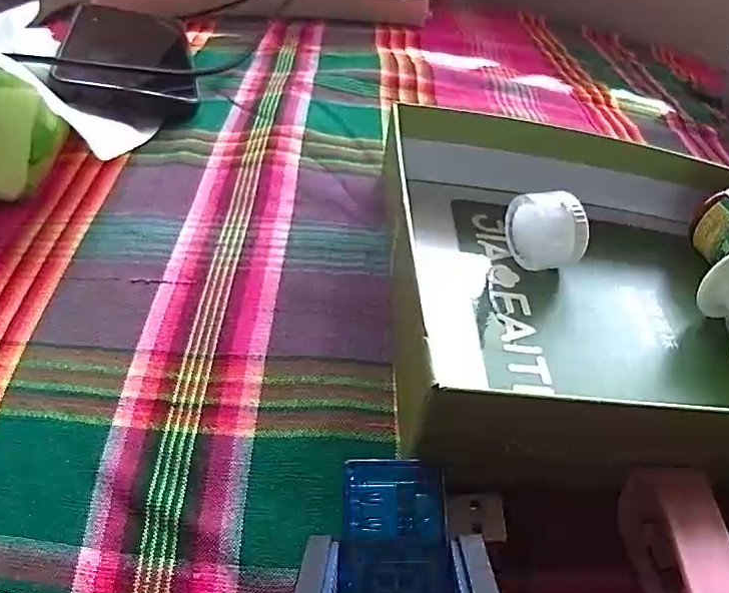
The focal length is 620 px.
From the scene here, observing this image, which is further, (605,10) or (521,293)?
(605,10)

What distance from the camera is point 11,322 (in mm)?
174

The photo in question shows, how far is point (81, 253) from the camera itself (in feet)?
0.66

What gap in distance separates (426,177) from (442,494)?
0.15m

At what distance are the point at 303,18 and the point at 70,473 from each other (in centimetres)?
37.5

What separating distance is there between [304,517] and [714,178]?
229mm

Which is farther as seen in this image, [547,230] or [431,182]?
[431,182]

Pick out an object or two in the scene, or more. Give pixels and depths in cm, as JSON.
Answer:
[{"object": "phone", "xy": [122, 56], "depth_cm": 28.7}, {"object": "green box", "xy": [589, 416], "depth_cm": 12.6}, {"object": "white cap", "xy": [545, 226], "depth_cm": 19.9}]

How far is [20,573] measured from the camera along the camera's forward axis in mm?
116

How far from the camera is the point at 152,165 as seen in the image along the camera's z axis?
0.806 ft

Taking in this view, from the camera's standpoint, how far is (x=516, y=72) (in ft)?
1.26

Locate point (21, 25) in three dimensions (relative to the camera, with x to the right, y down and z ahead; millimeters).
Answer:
(-179, -150, 268)

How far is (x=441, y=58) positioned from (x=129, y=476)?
327mm

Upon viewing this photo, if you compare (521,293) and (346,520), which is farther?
(521,293)

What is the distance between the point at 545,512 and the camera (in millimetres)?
144

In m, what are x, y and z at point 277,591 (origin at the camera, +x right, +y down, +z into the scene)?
(-0.020, 0.064, 0.123)

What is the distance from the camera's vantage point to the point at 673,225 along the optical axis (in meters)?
0.25

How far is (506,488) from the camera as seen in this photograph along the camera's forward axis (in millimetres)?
145
